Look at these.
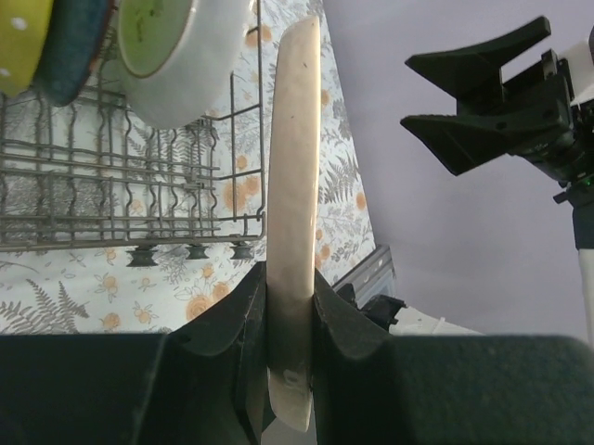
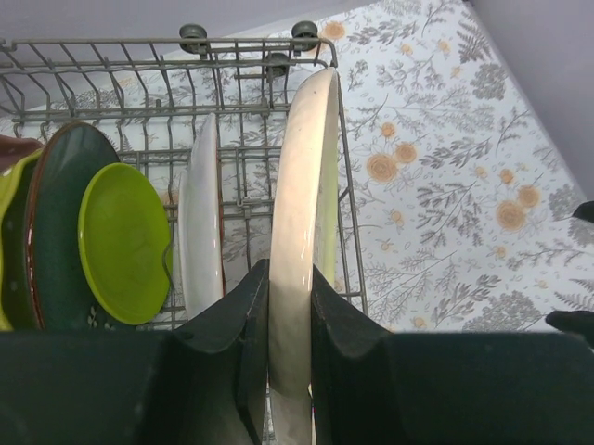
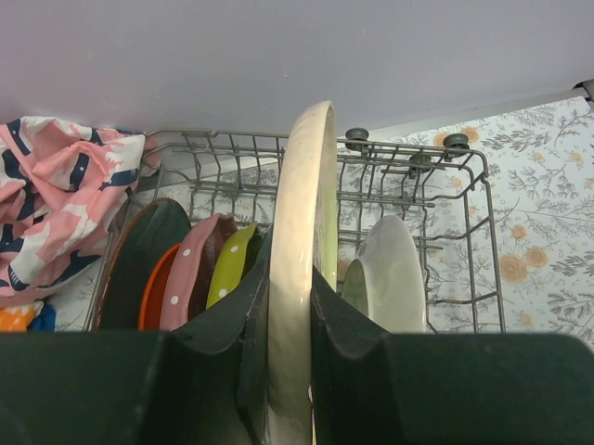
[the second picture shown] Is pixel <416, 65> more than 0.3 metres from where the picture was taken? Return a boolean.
true
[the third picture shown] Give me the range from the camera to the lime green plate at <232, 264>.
0.292 metres
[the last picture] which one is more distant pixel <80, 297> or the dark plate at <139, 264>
pixel <80, 297>
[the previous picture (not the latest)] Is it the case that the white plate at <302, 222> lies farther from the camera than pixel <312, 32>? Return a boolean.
false
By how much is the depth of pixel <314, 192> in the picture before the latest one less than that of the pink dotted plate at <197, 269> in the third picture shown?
0.168 metres
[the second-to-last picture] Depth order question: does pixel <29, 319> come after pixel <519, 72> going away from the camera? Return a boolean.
false
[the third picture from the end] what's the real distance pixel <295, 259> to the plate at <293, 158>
0.031 metres
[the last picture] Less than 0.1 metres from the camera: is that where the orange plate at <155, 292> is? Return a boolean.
false
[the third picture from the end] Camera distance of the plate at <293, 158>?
0.111 metres
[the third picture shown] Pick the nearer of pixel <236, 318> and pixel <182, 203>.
pixel <236, 318>
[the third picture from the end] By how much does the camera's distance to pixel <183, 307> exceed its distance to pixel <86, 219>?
0.091 metres
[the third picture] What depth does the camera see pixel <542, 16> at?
0.428 metres
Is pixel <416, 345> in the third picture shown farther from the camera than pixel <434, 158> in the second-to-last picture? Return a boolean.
false
